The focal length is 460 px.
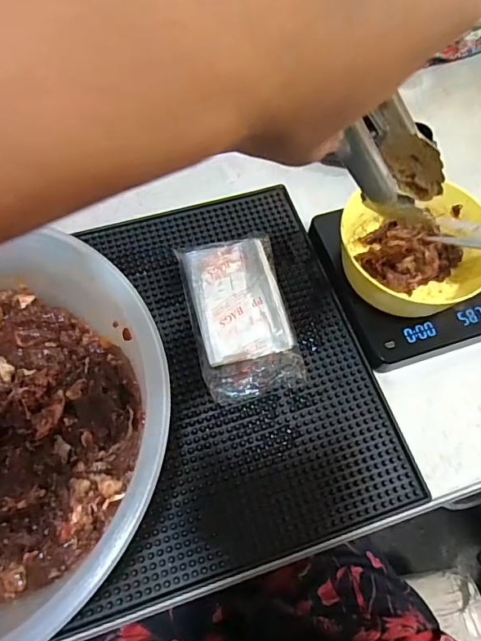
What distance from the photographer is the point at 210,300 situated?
0.378m

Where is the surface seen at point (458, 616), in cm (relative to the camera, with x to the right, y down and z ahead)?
(26.3, 35.7, 55.9)

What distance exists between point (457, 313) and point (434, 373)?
0.052 meters

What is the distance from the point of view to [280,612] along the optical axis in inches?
17.65

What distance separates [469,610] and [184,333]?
507 mm

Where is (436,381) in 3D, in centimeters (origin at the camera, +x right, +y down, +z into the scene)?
(15.5, 4.8, 36.6)

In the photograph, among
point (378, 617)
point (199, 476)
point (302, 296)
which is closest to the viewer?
point (199, 476)

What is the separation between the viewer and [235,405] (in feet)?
1.150

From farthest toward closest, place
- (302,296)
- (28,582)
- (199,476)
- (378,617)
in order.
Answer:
(378,617) → (302,296) → (199,476) → (28,582)

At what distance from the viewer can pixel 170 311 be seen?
0.384m

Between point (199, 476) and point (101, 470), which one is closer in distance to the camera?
point (101, 470)

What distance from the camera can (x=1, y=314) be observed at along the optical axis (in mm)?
312

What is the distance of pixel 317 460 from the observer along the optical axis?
33.6 centimetres

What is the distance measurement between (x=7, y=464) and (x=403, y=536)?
959mm

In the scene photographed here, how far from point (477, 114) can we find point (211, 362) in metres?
0.407

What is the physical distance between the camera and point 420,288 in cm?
37.7

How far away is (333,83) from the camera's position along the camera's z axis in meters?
0.109

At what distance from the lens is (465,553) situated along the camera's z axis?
0.999 metres

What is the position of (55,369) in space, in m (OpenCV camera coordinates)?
(-0.123, 0.033, 0.311)

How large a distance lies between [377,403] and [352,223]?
153 millimetres

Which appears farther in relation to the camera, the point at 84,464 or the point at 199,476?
the point at 199,476

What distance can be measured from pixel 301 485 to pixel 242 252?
0.624 feet
